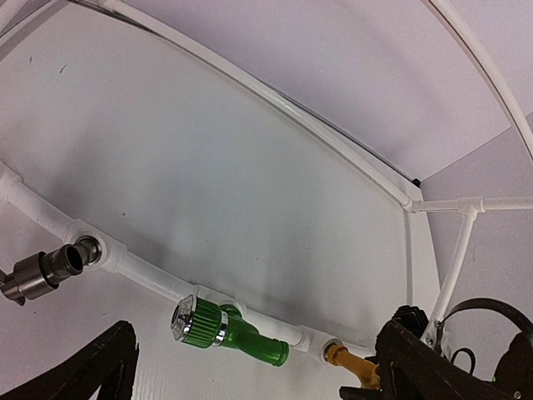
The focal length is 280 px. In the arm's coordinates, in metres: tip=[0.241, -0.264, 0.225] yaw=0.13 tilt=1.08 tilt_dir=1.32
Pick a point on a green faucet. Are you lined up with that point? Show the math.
Green faucet: at (202, 324)
Where the gripper would land if lowered straight down: (137, 332)
Offset right in the image ≈ 0.023 m
Offset up in the image ≈ 0.010 m
Image right, in the arm's axes = (cos(yaw), sin(yaw)) = (cos(0.13), sin(0.13)) = (0.992, 0.130)
Image up, in the arm's axes = (-sin(yaw), cos(yaw)) = (-0.130, 0.992)
Move = offset right * image right + offset up * image up = 0.023 * (0.992, 0.130) + 0.010 * (-0.130, 0.992) = (0.022, 0.013) m
Target = tip + move = (0.241, -0.264) + (0.022, 0.013) = (0.263, -0.251) m
Distance to move = sqrt(0.022^2 + 0.013^2) = 0.026 m
Lined up (within 0.02 m)? 0.026 >= 0.02, so no
